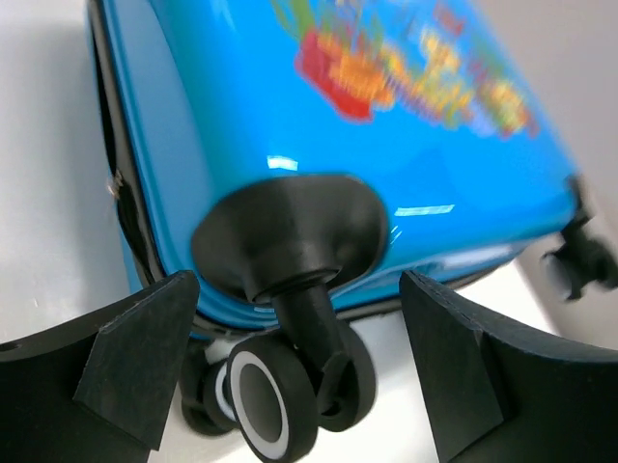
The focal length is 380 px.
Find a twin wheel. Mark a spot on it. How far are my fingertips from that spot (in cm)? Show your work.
Where the fingertips would meet: at (296, 278), depth ≈ 14.9 cm
Twin wheel: at (258, 393), depth ≈ 16.6 cm
Forward = object depth − fingertip depth = 16.6 − 14.9 = 1.7 cm
Right of the fingertips ≈ -1.8 cm
Down from the fingertips ≈ 5.3 cm
Straight-line distance = √(forward² + right² + down²) = √(1.7² + (-1.8)² + 5.3²) = 5.8 cm
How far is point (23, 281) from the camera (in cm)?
28.0
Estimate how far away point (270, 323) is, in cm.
23.7
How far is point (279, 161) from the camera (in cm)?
16.9
